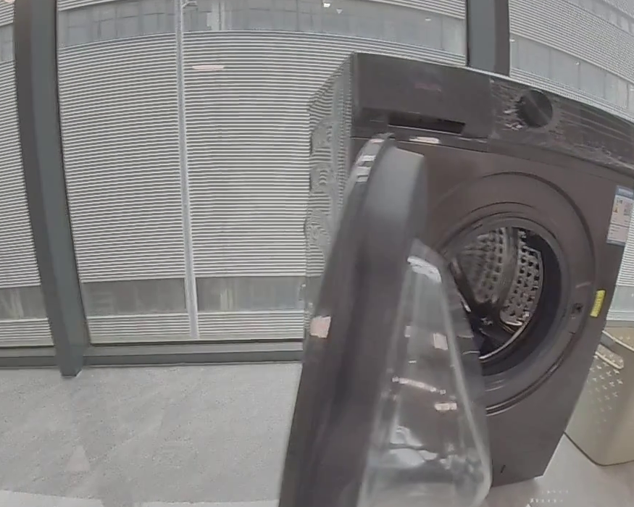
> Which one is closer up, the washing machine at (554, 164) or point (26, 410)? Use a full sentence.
Between the washing machine at (554, 164) and point (26, 410), the lens is nearest to the washing machine at (554, 164).
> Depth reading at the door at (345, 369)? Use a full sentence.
From where the picture was taken, the door at (345, 369) is about 19.3 cm away.
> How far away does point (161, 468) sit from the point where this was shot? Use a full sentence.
Measured from the camera, point (161, 468) is 74.2 cm away.
